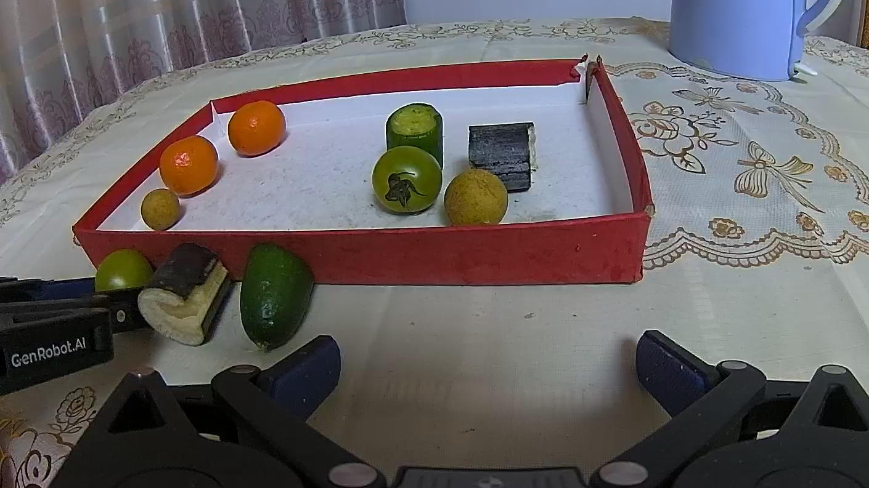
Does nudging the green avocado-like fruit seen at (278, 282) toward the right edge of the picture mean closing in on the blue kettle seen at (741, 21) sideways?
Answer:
yes
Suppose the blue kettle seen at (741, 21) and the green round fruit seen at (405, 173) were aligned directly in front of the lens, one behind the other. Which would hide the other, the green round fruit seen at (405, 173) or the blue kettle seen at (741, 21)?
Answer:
the green round fruit
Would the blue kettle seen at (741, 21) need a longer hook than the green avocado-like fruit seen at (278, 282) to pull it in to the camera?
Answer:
yes
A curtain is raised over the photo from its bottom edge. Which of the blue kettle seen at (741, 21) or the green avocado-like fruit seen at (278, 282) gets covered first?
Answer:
the green avocado-like fruit
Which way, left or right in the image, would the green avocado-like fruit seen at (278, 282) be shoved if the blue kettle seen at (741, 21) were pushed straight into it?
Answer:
left
